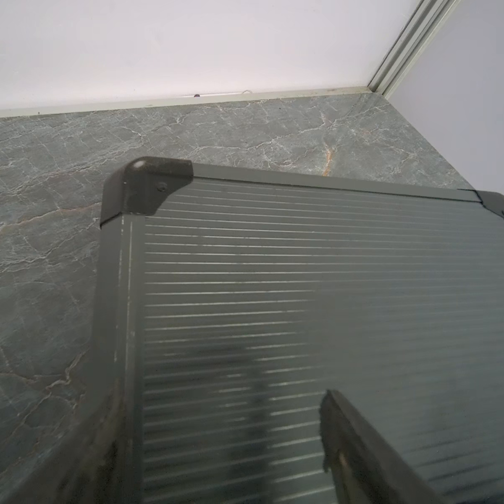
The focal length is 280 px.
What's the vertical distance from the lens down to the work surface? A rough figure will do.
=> Approximately 0.22 m.
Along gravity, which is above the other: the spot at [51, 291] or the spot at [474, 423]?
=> The spot at [474, 423].
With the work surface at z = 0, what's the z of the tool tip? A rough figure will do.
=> Approximately 0.12 m.
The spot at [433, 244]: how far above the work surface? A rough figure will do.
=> Approximately 0.10 m.
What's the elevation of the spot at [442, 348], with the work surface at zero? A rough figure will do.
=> Approximately 0.10 m.
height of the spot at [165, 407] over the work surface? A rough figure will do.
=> Approximately 0.10 m.
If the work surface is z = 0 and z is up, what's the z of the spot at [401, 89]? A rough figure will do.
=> Approximately 0.02 m.
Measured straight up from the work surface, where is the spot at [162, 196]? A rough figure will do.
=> Approximately 0.10 m.
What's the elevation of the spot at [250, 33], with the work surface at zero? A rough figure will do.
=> Approximately 0.06 m.
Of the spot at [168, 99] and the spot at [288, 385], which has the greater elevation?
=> The spot at [288, 385].
